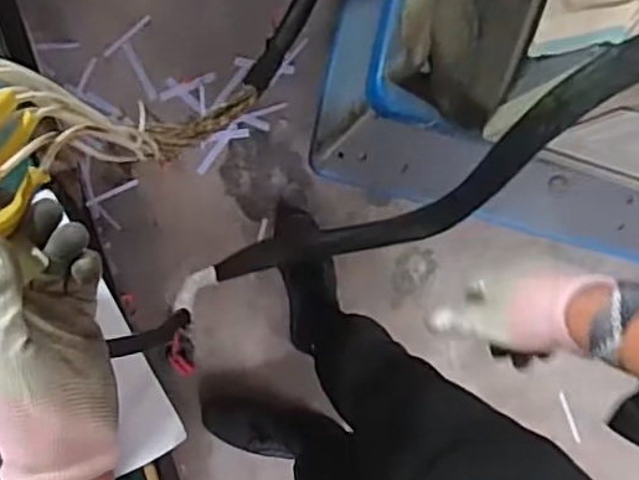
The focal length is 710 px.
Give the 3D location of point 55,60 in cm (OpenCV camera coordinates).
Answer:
(-49.1, -32.2, 132.1)

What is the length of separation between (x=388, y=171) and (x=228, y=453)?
61.7 cm

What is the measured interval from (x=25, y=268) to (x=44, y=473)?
11.4 centimetres

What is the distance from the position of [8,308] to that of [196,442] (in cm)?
109.1

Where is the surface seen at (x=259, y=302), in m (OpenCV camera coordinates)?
(-0.121, 0.126, 1.364)

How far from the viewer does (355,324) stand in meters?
1.228

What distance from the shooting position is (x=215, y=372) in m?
1.339

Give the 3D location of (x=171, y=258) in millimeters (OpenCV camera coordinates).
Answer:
(-291, 41, 1362)

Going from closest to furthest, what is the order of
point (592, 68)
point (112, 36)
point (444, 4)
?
point (592, 68) → point (444, 4) → point (112, 36)

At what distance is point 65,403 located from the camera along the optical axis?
34.3 cm

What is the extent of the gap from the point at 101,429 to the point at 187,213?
1.028 m

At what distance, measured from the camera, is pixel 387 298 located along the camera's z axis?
1.411 metres

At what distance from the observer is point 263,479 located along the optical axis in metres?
1.351

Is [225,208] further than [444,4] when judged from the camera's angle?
Yes

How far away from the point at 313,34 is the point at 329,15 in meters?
0.042

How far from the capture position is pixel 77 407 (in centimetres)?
34.8

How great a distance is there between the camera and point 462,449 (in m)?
0.675

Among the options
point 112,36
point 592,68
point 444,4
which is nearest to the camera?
point 592,68

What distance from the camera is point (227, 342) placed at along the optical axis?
1351 millimetres

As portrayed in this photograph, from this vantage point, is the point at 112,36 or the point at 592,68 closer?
the point at 592,68

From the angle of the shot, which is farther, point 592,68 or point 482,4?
point 482,4

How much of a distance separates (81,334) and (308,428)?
0.988 meters

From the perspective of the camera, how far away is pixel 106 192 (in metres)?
1.326
